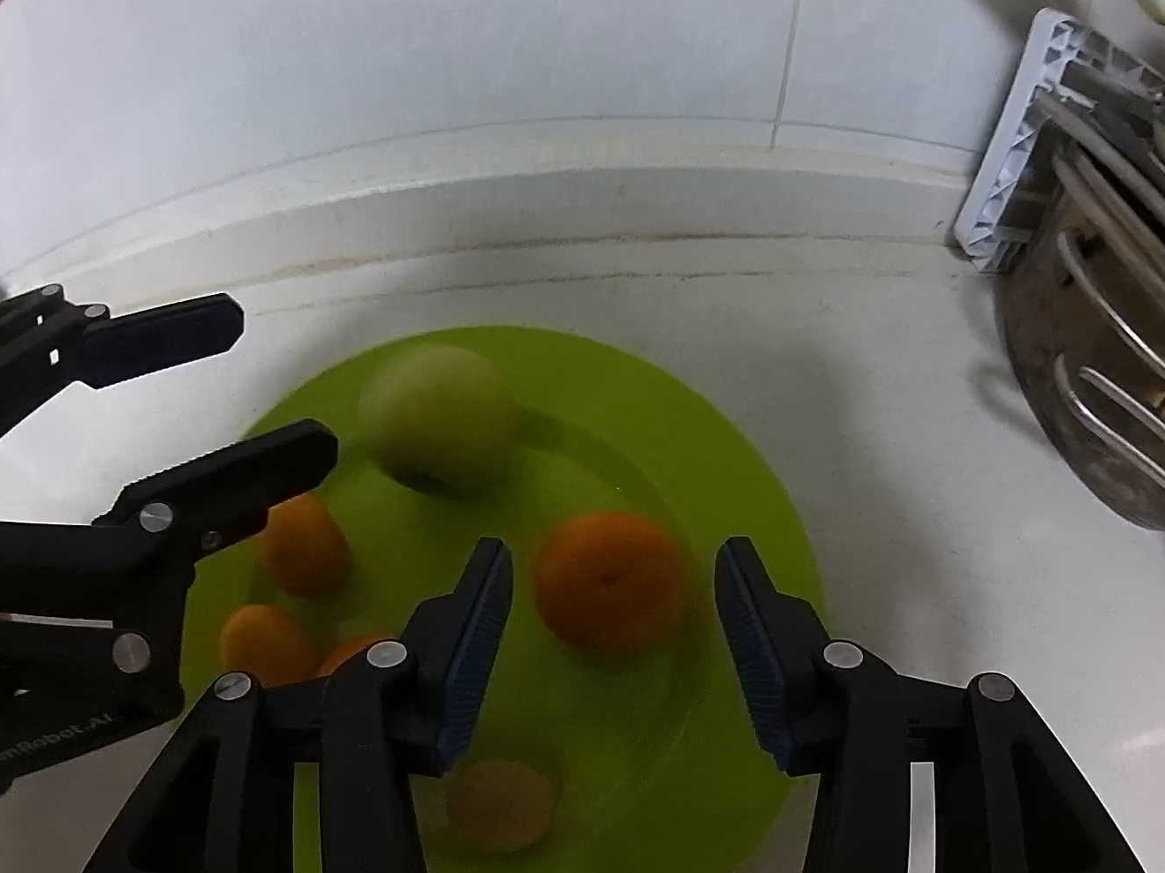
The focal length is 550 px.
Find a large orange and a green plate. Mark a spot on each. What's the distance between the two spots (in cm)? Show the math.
Large orange: at (608, 575), depth ≈ 13.6 cm
Green plate: at (672, 794), depth ≈ 12.1 cm
Offset in the image plane ≈ 6.6 cm
Depth offset = 13.6 − 12.1 = 1.5 cm
Straight-line distance = √(offset in the image plane² + depth offset²) = √(6.6² + 1.5²) = 6.8 cm
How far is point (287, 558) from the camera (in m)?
0.144
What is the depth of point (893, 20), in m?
0.189
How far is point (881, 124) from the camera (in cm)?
23.9
